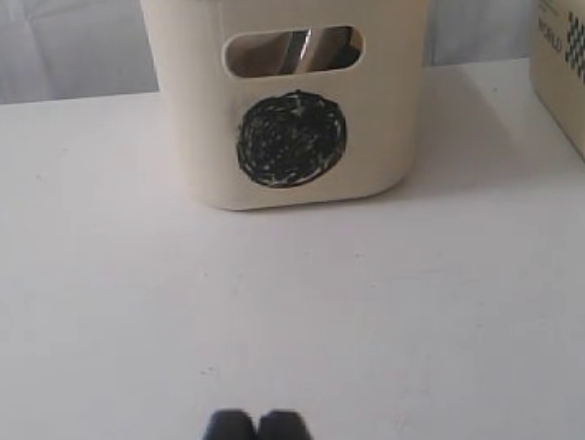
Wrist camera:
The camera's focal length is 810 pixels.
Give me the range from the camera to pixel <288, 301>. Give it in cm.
about 47.8 centimetres
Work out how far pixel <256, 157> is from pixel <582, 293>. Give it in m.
about 0.217 metres
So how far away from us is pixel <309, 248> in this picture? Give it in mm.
about 529 millimetres
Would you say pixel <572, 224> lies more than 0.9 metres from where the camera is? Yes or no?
no
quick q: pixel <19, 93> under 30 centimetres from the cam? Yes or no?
no
